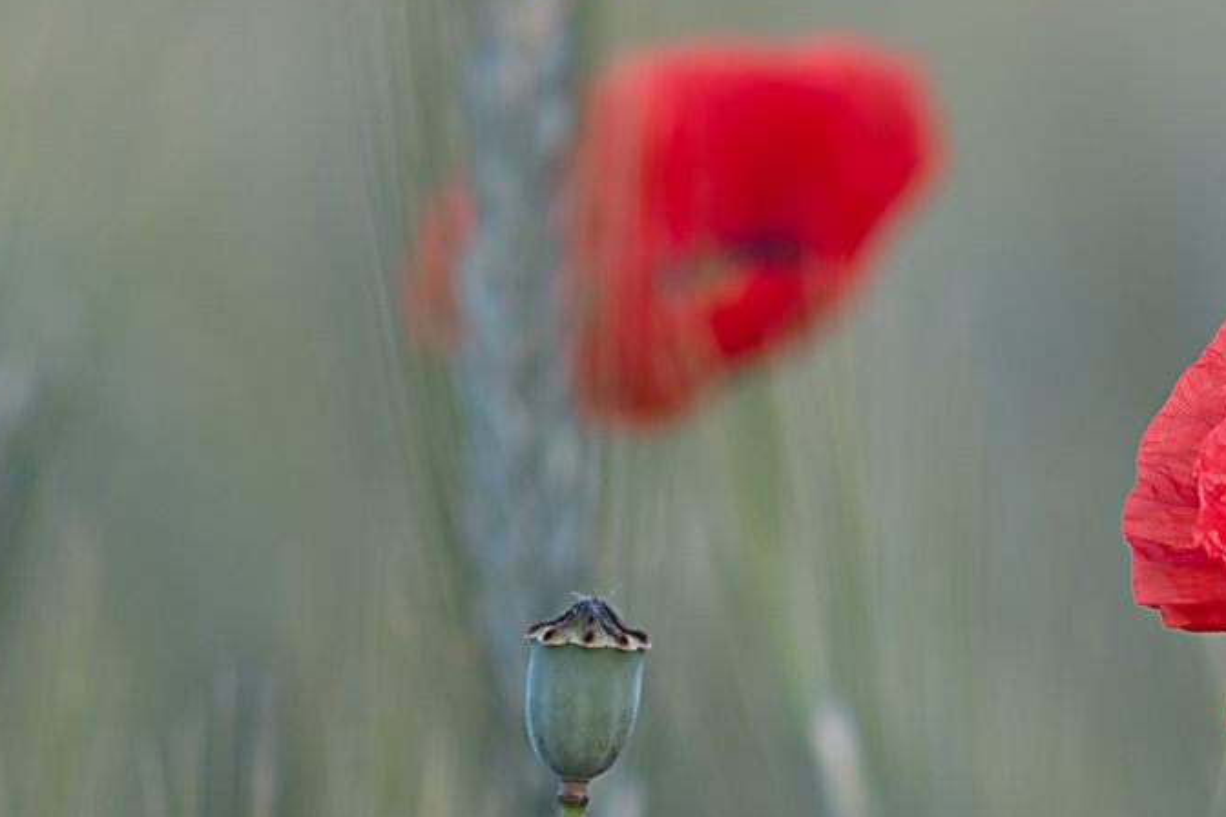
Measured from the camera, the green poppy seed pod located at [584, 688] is 23.4 cm away.
